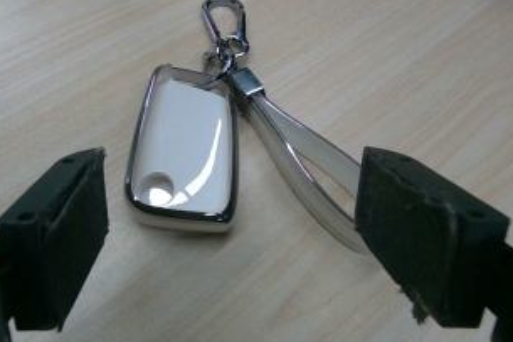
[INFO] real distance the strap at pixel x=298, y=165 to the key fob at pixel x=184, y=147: 0.04 m.
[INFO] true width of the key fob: 0.04 m.
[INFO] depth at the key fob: 0.14 m.
